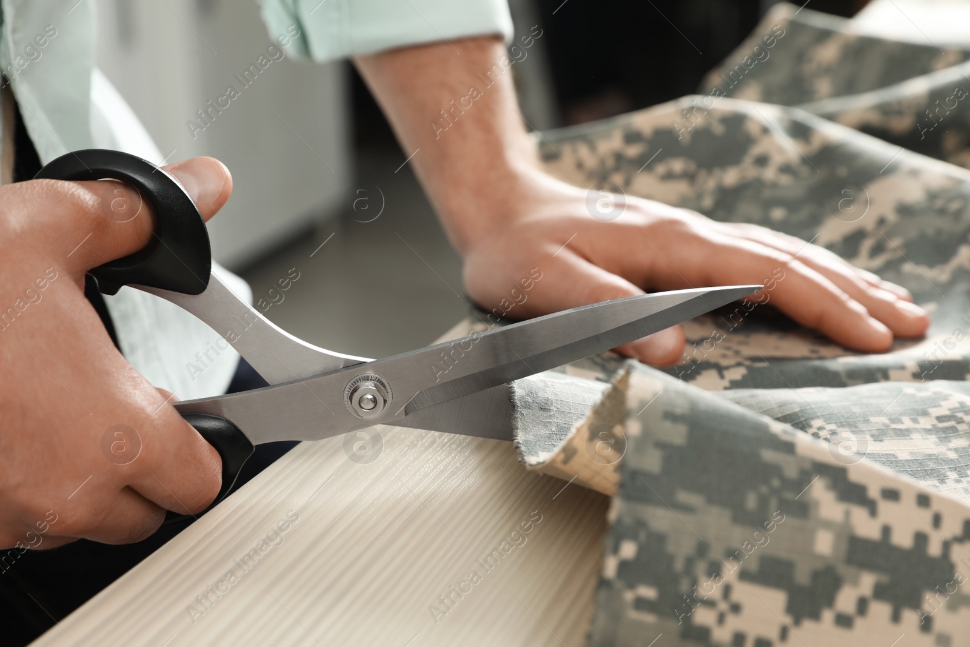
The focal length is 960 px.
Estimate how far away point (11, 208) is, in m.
0.280
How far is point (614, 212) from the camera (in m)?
0.413
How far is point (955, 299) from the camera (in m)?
0.393
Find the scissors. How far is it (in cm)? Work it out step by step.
Location: (339, 376)
Edges: (100, 289), (758, 289)
Size in pixels = 758 − 100 = 658 px
Physical size ≈ 21.5 cm
Depth = focal length × physical size ÷ size in pixels = 960 × 21.5 ÷ 658 = 31.4 cm
